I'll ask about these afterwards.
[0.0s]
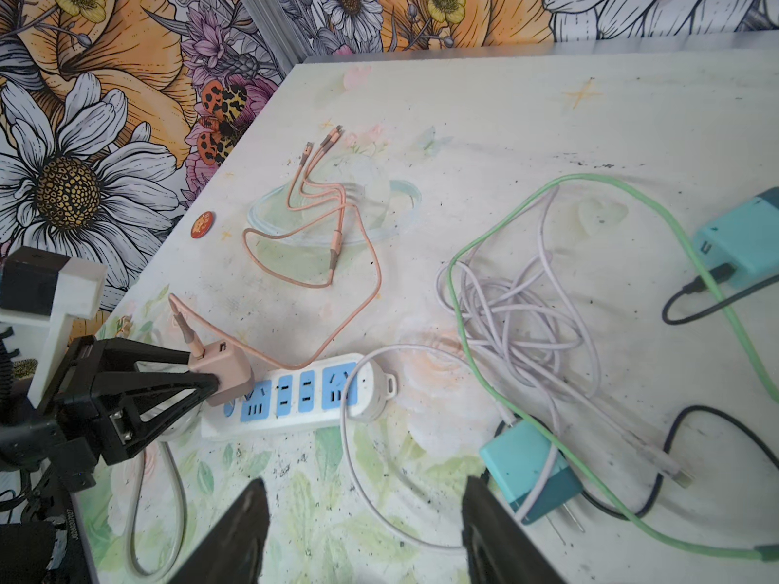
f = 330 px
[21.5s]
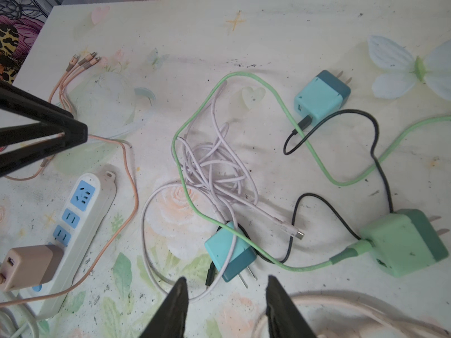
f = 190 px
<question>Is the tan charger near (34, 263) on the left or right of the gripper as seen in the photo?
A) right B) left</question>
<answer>B) left</answer>
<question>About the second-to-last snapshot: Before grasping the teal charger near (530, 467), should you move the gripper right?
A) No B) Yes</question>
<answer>B) Yes</answer>
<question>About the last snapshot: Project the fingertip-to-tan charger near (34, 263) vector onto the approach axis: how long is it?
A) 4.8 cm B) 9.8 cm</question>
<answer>B) 9.8 cm</answer>
